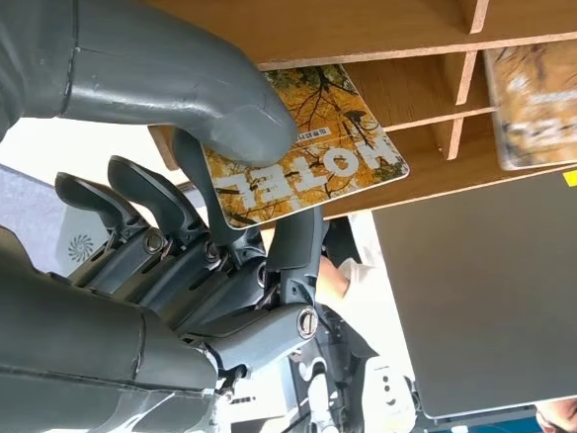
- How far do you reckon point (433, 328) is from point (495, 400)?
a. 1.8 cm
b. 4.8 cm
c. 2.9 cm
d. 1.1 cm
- b. 4.8 cm
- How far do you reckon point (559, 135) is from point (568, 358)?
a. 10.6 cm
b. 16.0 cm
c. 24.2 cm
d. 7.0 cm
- b. 16.0 cm
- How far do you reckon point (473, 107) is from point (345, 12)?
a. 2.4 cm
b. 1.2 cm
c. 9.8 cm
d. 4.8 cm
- d. 4.8 cm
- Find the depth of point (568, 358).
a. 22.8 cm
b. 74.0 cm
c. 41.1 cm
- a. 22.8 cm
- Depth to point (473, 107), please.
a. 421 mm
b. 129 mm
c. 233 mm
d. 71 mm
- b. 129 mm
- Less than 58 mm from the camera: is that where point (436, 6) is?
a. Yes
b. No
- b. No
